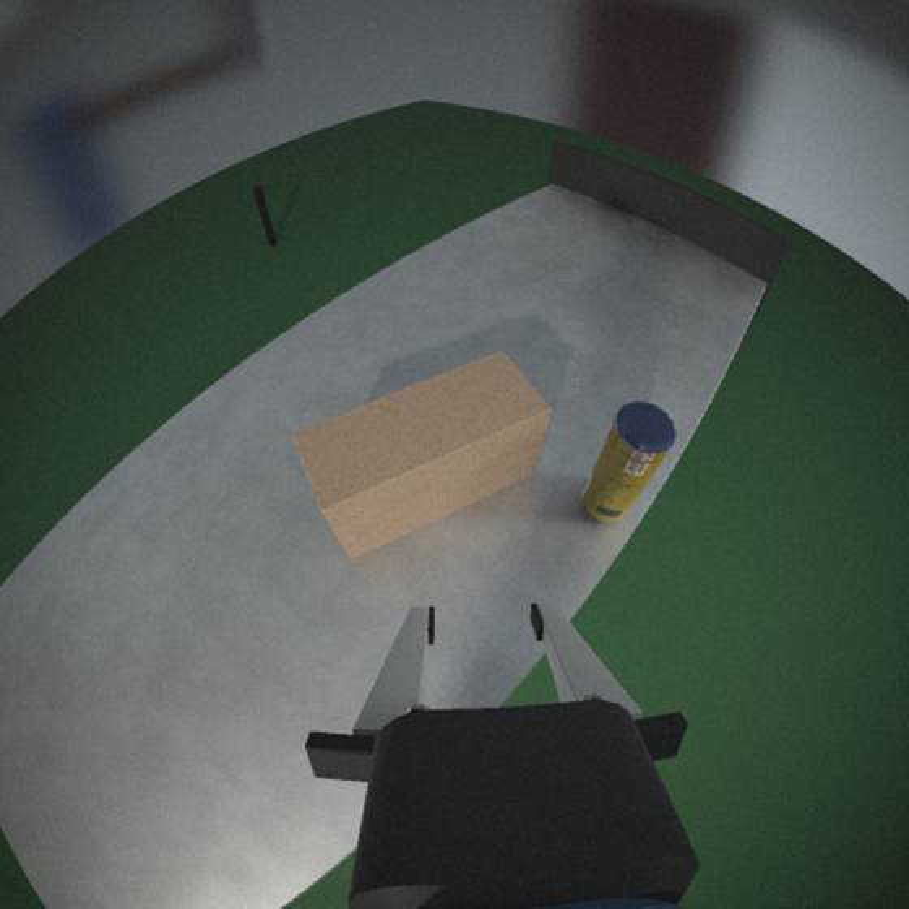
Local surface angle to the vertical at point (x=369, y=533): 0 degrees
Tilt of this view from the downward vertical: 34 degrees
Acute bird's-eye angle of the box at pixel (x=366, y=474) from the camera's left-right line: 28 degrees
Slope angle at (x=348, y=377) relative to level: 0 degrees
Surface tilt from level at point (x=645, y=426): 0 degrees
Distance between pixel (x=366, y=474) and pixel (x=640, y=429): 22 cm
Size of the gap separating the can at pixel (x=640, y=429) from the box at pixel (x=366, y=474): 5 cm
